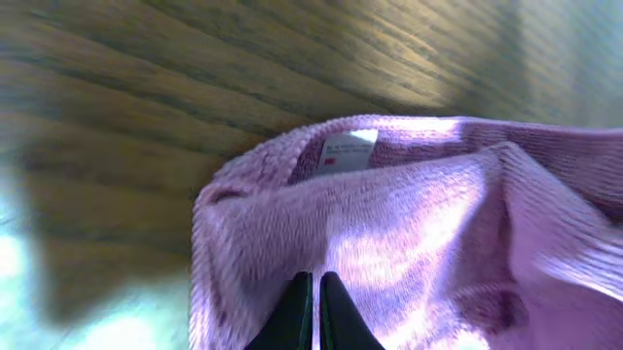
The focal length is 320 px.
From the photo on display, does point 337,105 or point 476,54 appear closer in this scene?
point 337,105

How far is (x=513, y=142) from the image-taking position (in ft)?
0.42

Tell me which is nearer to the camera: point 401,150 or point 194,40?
point 194,40

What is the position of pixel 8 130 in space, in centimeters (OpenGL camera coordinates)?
(-6.7, 1.0, -6.9)

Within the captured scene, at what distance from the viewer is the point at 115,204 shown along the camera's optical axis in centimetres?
8.3

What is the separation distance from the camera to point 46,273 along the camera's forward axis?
0.08 m

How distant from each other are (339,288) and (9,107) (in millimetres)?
86

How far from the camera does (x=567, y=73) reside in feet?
0.64

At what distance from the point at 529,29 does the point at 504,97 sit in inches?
1.48

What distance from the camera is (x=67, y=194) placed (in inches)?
3.03

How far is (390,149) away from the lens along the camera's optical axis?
0.11 meters

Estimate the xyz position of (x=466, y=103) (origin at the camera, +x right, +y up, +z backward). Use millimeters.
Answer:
(73, 35, -150)

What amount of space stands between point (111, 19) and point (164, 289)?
2.91 inches

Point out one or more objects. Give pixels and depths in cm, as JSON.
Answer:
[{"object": "white tag", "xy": [348, 151], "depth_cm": 10.4}]

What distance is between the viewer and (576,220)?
111 millimetres

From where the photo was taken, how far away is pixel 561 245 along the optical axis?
114 mm

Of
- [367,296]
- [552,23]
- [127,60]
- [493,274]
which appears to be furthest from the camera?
[552,23]

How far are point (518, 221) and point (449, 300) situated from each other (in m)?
0.04
